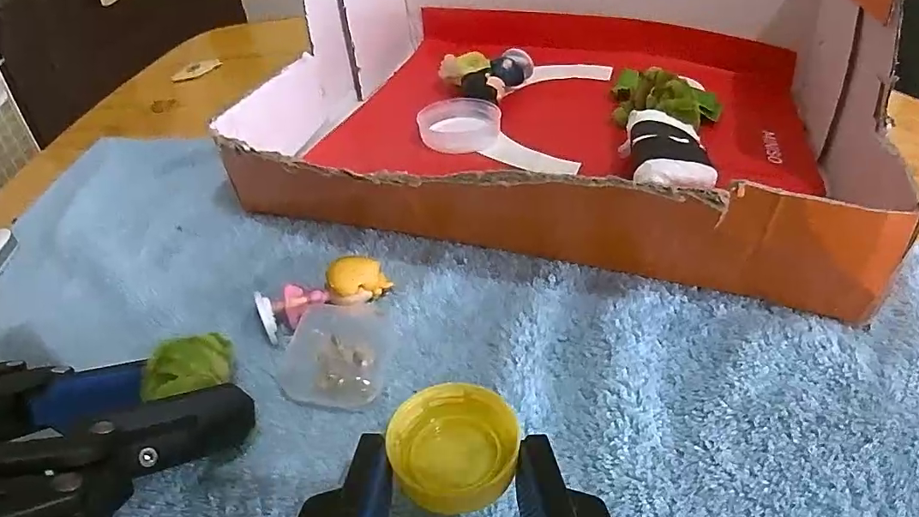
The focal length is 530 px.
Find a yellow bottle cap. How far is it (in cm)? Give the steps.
Pixel: (453, 447)
Edge pixels: (437, 385), (473, 512)
Span in the image = sqrt((473 - 437)^2 + (512 - 385)^2) = 132 px
Actual span: about 3.1 cm
Depth = focal length * actual span / span in the image = 530 * 3.1 / 132 = 12.4 cm
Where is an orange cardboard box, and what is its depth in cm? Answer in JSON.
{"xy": [584, 237], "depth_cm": 17.2}
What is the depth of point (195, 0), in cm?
120.7
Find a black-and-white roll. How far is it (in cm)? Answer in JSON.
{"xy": [671, 152], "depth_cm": 18.8}
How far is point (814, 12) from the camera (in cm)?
22.0
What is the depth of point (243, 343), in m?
0.186
